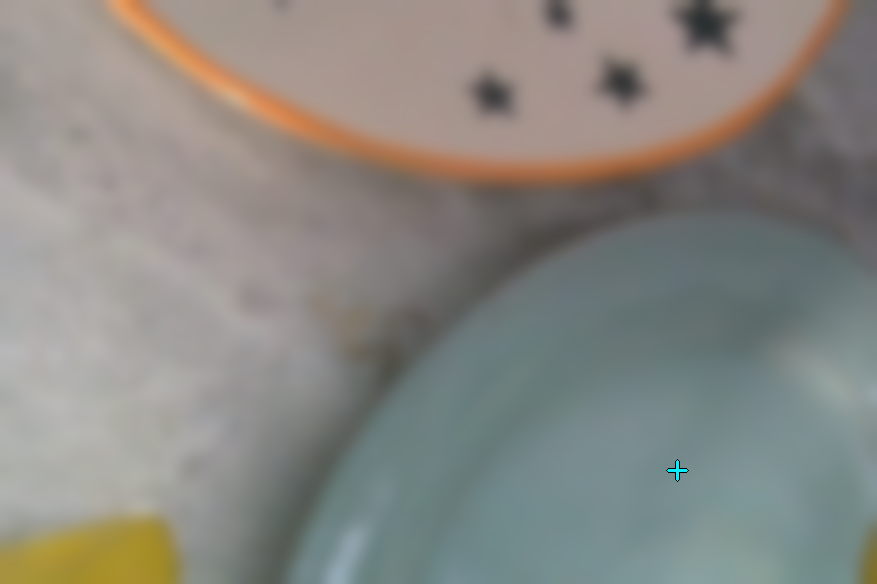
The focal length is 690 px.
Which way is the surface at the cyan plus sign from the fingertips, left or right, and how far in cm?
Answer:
That's 4.4 centimetres right.
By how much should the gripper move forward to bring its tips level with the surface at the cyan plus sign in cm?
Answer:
8.3 centimetres from the fingertips.
